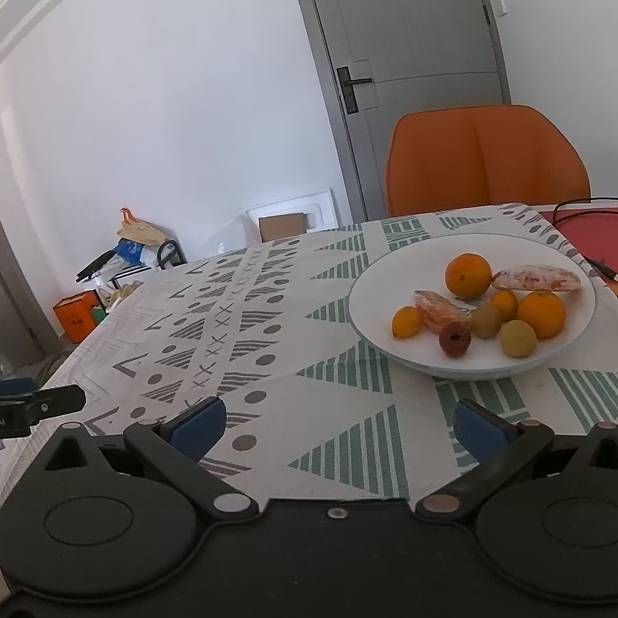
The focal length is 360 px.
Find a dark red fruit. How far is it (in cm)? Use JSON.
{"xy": [455, 334], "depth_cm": 24.6}
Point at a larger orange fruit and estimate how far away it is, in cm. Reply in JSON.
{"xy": [469, 274], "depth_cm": 29.2}
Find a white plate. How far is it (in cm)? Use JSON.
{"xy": [389, 283], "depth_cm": 32.7}
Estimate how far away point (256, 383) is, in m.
0.292
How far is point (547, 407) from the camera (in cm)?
20.0
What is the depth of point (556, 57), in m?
0.815
